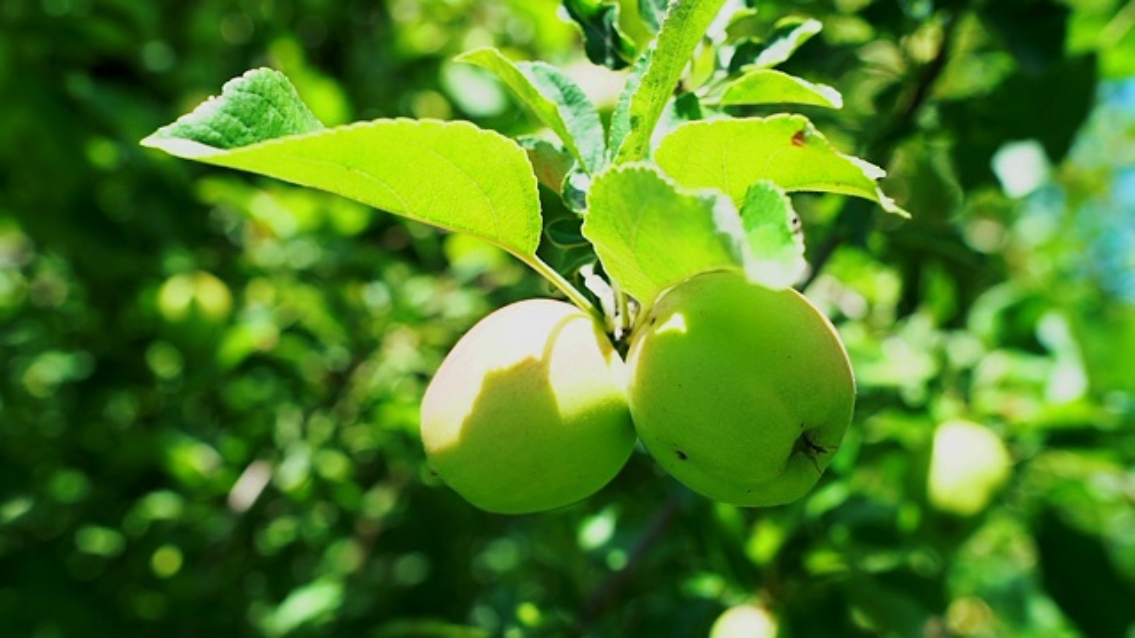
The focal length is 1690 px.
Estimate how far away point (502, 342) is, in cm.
42.6
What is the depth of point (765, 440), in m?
0.40
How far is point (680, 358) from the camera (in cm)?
40.2
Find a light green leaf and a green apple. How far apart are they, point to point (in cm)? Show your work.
Light green leaf: pixel (369, 162), depth: about 39.2 cm
Green apple: pixel (740, 389), depth: about 40.1 cm
Difference in the image plane: about 10.2 cm
Depth difference = 40.1 - 39.2 = 0.9 cm
Total distance = sqrt(difference in the image plane^2 + depth difference^2) = sqrt(10.2^2 + 0.9^2) = 10.2 cm
